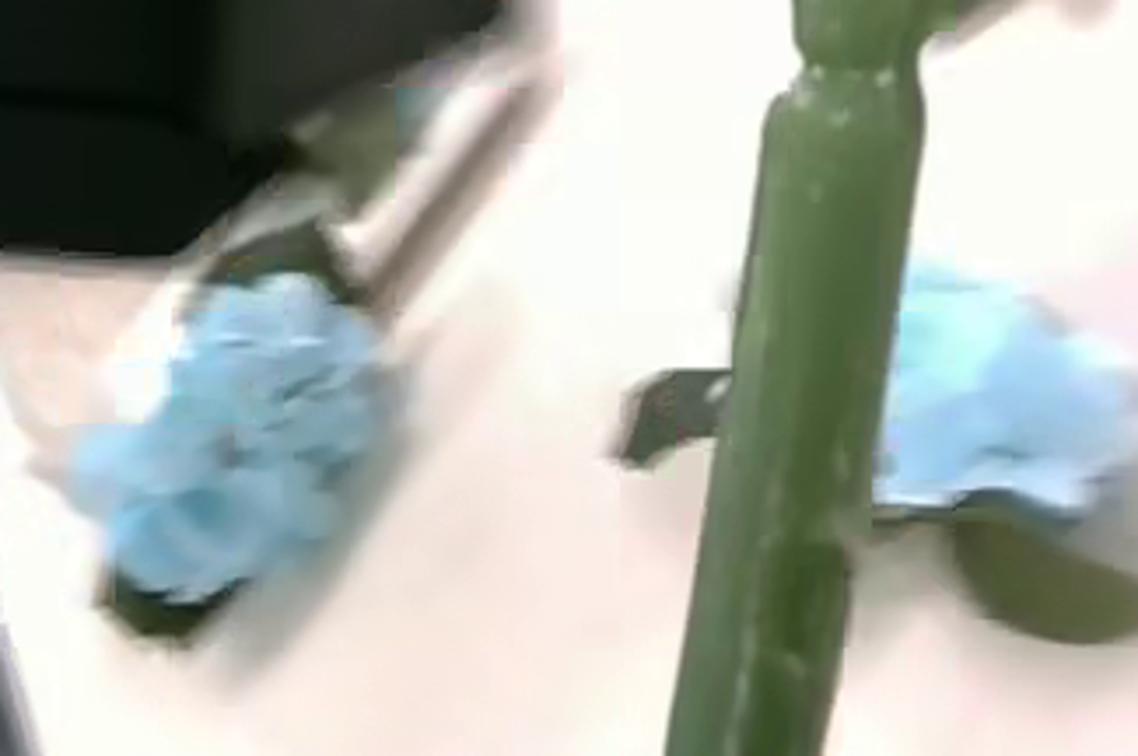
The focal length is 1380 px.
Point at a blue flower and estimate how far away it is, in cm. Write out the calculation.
Location: (257, 421)
Opposite edges: (124, 576), (358, 315)
Span in pixels = sqrt((358 - 124)**2 + (576 - 315)**2) = 351 px
Physical span ~ 17.0 cm
Depth = focal length * physical span / span in pixels = 1380 * 17.0 / 351 = 66.8 cm
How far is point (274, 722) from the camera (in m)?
0.658
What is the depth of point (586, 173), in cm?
74.0
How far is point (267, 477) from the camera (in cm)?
68.3
